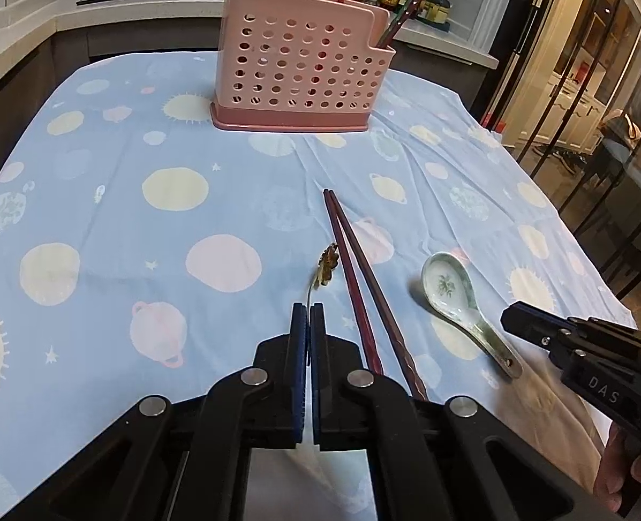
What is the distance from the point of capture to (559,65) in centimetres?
188.9

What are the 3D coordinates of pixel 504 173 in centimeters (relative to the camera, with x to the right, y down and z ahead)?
(26.5, -11.8, 40.9)

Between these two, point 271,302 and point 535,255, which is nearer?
point 271,302

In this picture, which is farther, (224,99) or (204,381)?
(224,99)

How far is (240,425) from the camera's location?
6.6 cm

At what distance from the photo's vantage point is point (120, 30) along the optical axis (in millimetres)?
493

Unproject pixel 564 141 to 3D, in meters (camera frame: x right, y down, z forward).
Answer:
(2.805, -1.258, 2.809)

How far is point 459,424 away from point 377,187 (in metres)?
0.263

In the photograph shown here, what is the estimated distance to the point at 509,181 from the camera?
15.65 inches

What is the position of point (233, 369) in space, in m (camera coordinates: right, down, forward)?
(-0.047, 0.060, 0.169)

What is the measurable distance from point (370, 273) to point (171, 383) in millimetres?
149

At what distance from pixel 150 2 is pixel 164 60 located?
0.975 feet

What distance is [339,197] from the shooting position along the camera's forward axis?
0.917ft

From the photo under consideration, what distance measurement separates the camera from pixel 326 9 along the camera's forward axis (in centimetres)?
23.0

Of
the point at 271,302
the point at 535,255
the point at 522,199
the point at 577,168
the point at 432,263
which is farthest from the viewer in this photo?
the point at 577,168

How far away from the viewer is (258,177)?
27.0 centimetres

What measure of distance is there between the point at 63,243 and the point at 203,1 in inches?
25.33

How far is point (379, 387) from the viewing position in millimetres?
80

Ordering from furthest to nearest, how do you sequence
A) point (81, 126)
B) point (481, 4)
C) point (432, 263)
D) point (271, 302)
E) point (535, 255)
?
point (481, 4), point (535, 255), point (81, 126), point (432, 263), point (271, 302)

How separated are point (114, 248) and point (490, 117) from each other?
1240 mm

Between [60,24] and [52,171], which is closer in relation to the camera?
[52,171]

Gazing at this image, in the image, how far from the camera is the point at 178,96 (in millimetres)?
325

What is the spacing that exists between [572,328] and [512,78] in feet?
3.605
